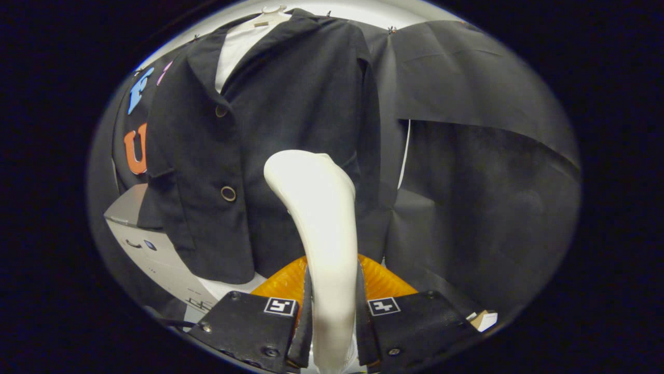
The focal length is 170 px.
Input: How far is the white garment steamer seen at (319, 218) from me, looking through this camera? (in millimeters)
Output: 118
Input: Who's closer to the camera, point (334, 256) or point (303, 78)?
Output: point (334, 256)
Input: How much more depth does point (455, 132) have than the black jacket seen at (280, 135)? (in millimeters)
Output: 262
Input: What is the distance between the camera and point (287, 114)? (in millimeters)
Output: 180
